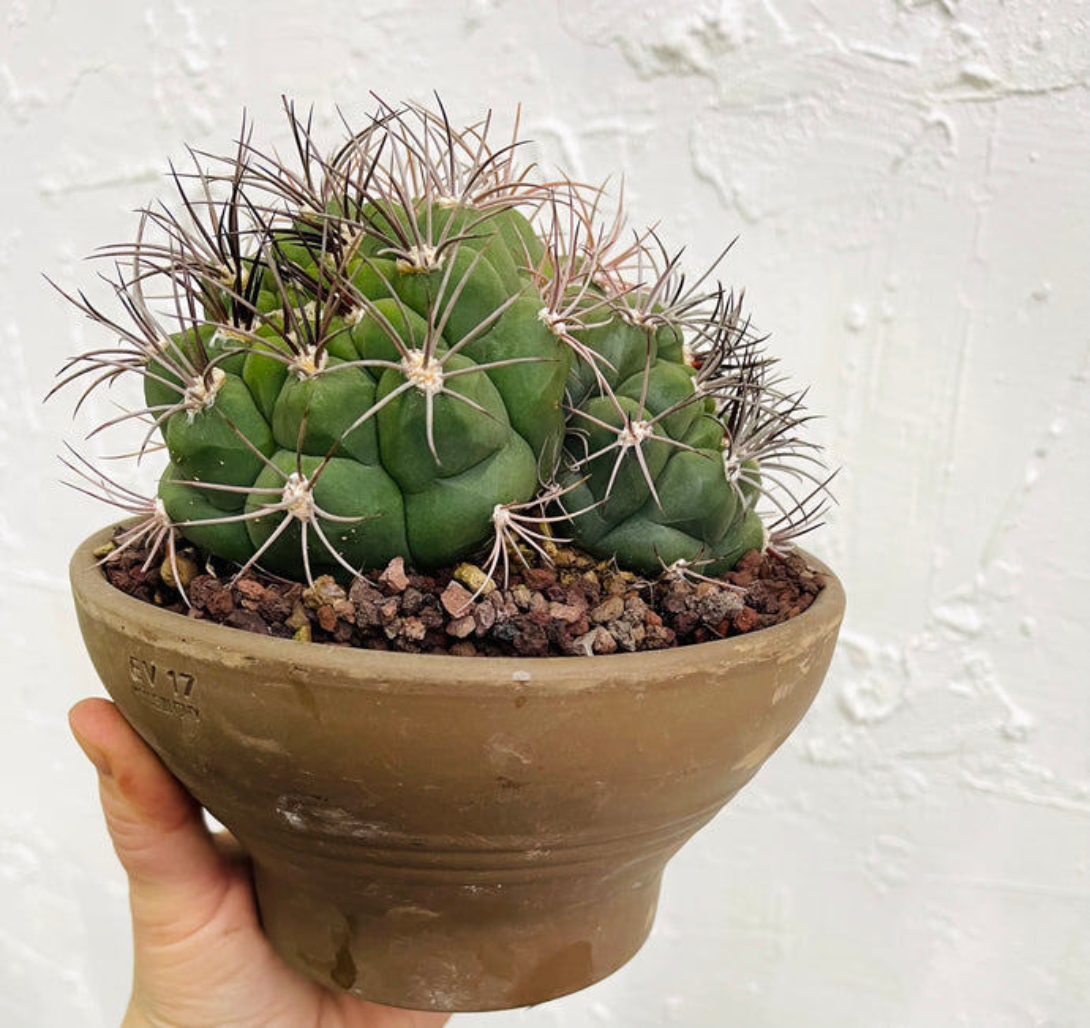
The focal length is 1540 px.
need distance the clay pot at (x=451, y=785) to the pot rim at (x=441, y=662)
No need to be exact.
Estimated: 3 cm.
how long is the pot rim at (x=441, y=662) actually, not in the image
No need to be exact.
16 cm end to end.
How long is the cactus crown at (x=433, y=368), as best you can tell? No need to be exact.
Around 17 cm, longest side.
